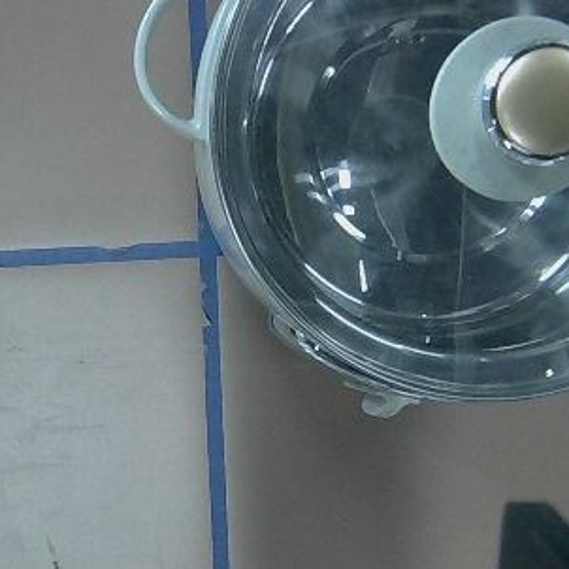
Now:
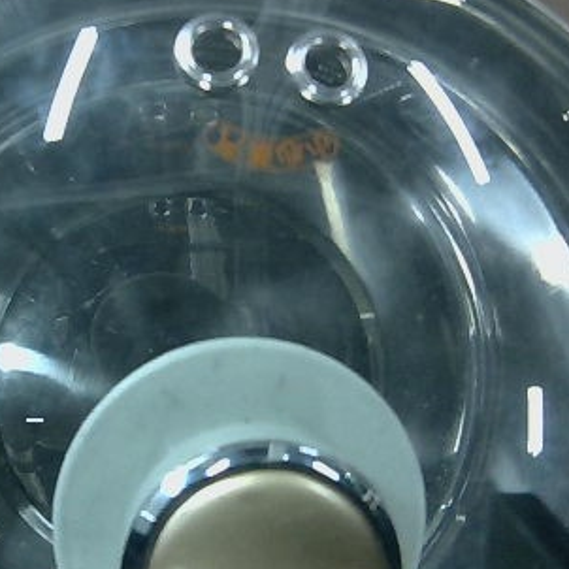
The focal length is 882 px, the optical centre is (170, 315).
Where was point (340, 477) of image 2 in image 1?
out of view
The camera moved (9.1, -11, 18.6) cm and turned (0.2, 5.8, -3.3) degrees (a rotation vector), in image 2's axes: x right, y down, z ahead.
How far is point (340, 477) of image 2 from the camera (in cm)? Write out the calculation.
Same point in image 1: out of view, so can't triangulate
Depth by eye ≈ 13.7 cm
